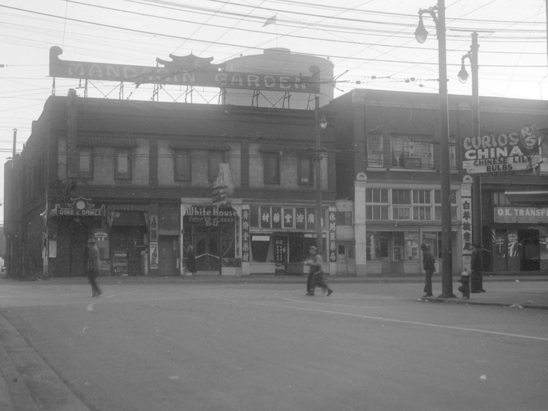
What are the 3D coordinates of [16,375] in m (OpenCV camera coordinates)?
(-2.66, 1.75, 7.56)

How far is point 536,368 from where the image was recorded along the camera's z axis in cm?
808

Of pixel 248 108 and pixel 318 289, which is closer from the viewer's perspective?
pixel 318 289

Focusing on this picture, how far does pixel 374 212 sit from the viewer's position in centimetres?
4427

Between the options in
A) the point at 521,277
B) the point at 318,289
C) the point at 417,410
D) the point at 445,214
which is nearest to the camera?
the point at 417,410

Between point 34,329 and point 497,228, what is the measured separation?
37.9 m

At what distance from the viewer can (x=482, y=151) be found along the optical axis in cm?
2263

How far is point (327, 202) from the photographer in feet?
142

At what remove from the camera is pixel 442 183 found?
72.2 feet

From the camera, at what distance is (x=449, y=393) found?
6840 millimetres

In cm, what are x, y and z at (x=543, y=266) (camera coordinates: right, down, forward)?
(1674, 382, 4668)

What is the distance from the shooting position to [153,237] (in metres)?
40.0

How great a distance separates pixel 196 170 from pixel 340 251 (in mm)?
9645

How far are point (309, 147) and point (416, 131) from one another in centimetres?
696

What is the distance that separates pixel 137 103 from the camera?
39.9 m

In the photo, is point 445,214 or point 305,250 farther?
point 305,250

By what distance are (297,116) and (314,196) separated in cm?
474

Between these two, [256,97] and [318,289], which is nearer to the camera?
[318,289]

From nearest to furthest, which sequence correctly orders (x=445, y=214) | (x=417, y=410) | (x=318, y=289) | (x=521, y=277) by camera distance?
1. (x=417, y=410)
2. (x=445, y=214)
3. (x=318, y=289)
4. (x=521, y=277)

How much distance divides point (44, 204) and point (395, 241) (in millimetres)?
20551

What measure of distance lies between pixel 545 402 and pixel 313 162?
121ft

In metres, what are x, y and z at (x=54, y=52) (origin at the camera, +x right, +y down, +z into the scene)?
(-11.25, -7.85, 37.63)

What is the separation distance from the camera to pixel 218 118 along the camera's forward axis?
41.5 metres
